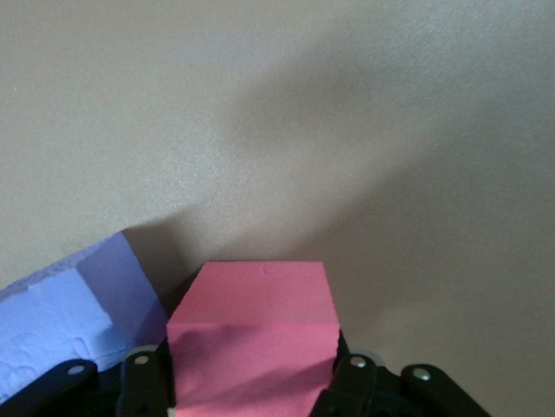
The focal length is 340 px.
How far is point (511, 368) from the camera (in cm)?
17.5
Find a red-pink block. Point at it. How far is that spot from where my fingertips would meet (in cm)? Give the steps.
Where the fingertips would meet: at (259, 339), depth ~ 16.4 cm
Red-pink block: at (253, 329), depth ~ 11.6 cm
Forward = object depth - fingertip depth = 11.6 - 16.4 = -4.8 cm
Right of the fingertips ~ 0.1 cm
Down from the fingertips ~ -2.2 cm
Straight-line distance = sqrt(forward**2 + right**2 + down**2) = sqrt((-4.8)**2 + 0.1**2 + (-2.2)**2) = 5.3 cm
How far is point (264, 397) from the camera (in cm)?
12.2
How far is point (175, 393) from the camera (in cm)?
12.3
